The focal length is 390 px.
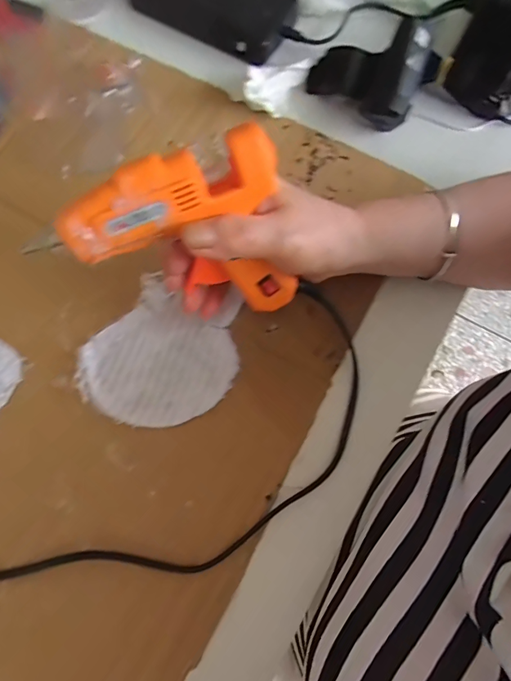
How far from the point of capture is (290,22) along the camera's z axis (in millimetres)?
379

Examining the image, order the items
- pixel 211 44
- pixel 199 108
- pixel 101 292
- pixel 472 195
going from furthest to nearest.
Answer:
pixel 211 44
pixel 199 108
pixel 101 292
pixel 472 195

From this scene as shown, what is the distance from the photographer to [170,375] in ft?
0.898

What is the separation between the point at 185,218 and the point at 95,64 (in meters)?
0.275

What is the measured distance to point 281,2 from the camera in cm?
36.7

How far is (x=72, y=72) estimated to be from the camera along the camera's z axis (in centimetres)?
35.7

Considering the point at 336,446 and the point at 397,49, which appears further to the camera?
the point at 397,49

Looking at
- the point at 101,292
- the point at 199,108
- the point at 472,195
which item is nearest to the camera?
the point at 472,195

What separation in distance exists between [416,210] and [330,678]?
26.6 cm

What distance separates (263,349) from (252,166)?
0.129 m

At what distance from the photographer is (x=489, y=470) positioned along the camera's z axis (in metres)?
0.205

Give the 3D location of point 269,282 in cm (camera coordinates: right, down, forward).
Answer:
(0.9, -3.6, 24.6)

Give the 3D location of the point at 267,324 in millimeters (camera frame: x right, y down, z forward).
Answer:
(9, -12, 289)

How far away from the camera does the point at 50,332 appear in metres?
0.286

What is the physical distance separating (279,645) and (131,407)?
0.650 ft

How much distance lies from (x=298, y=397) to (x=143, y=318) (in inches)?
4.95

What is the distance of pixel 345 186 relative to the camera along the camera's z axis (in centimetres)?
32.4

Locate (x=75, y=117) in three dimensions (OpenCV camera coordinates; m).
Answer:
(-0.157, -0.194, 0.340)

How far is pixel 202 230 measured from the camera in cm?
19.8

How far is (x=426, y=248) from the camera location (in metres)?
0.255

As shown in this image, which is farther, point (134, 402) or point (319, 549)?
point (319, 549)

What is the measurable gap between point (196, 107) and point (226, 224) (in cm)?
19.9
